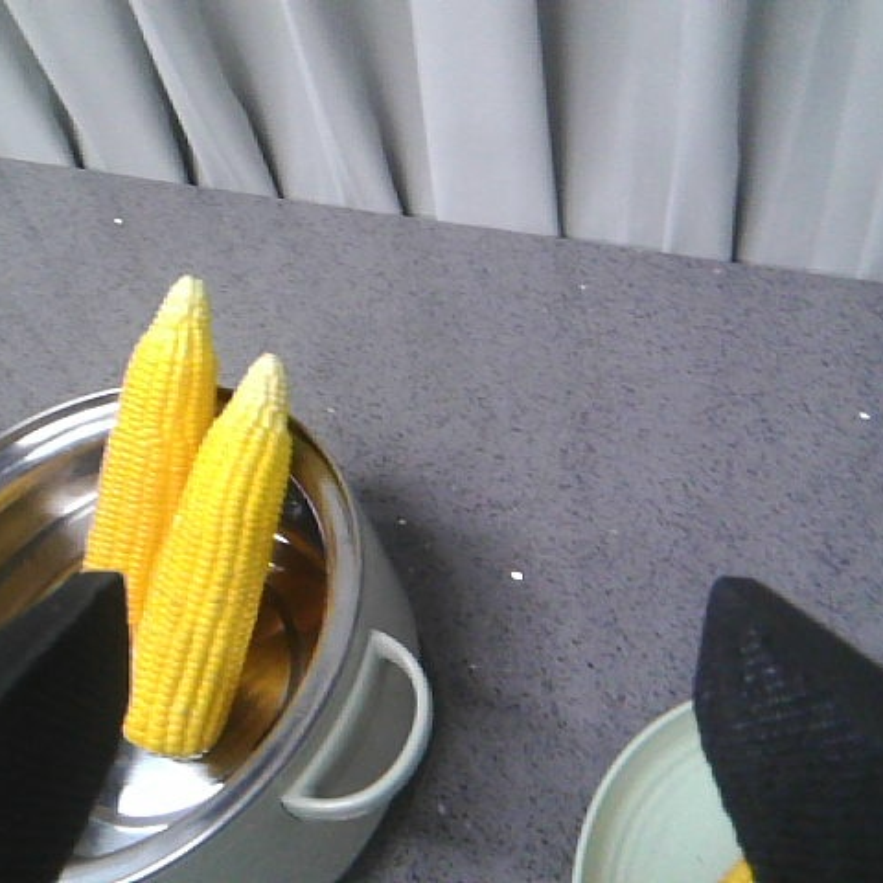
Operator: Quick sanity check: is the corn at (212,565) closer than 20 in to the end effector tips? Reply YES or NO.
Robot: YES
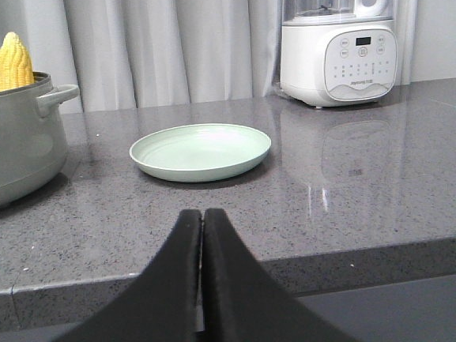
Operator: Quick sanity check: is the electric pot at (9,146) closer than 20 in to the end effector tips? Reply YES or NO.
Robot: YES
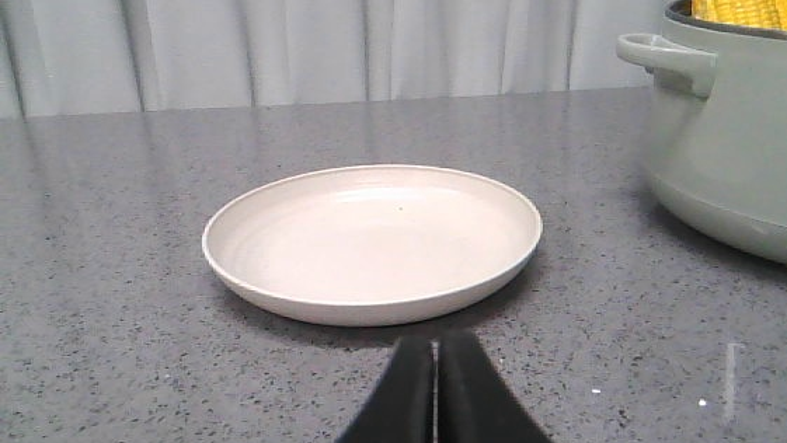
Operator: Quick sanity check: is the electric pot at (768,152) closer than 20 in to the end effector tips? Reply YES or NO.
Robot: YES
